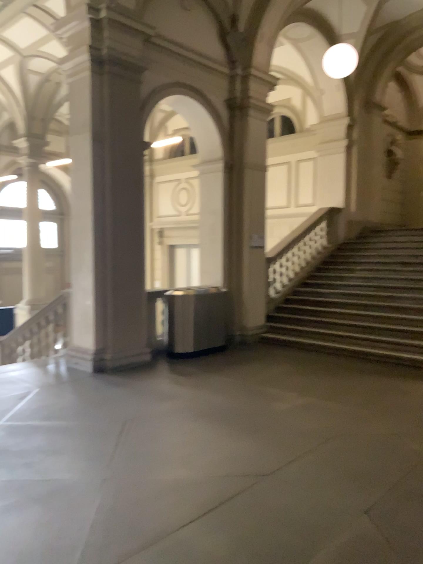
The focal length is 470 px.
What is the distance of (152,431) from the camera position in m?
4.11

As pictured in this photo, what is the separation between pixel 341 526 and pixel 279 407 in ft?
6.61

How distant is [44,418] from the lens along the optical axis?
4410mm

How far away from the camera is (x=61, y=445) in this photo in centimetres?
383

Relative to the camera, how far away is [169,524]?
2.74 meters

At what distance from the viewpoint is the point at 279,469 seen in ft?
11.3

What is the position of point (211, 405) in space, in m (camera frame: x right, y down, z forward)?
(0.01, 1.32, 4.80)

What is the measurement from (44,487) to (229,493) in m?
1.24

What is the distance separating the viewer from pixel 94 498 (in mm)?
3023

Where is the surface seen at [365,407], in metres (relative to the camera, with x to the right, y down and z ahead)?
(1.55, 1.32, 4.72)

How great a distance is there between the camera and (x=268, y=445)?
3850 mm

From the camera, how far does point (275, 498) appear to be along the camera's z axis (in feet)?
9.96

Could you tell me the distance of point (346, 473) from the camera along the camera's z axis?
336 cm

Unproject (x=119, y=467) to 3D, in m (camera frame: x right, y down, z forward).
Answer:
(-0.67, 1.39, 3.44)
